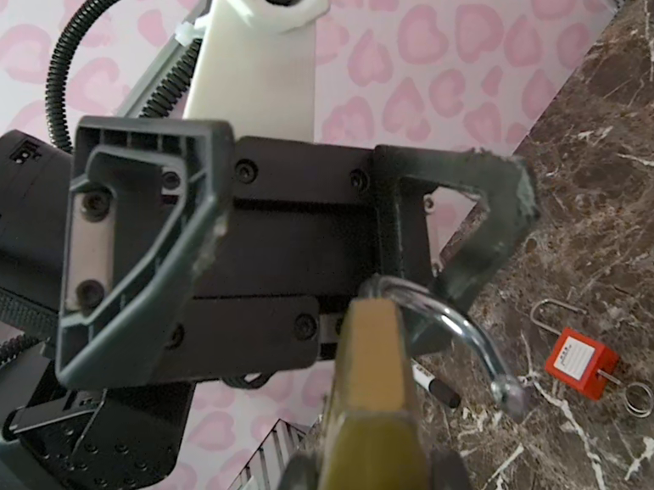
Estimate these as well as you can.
The Euclidean distance from the surface at [639, 459] to the surface at [477, 40] measures 19.7 inches.
In this photo, of the surface at [253, 483] and the surface at [263, 2], the one closer to the camera is the surface at [263, 2].
Going straight from the surface at [355, 69] to the surface at [263, 2] covers 20.9 inches.
The vector from the surface at [152, 359] to the surface at [253, 483] has a length of 28.0 inches.
The distance from the camera to the surface at [152, 359] is 5.8 inches.
The distance from the camera to the surface at [537, 88] is 29.7 inches.
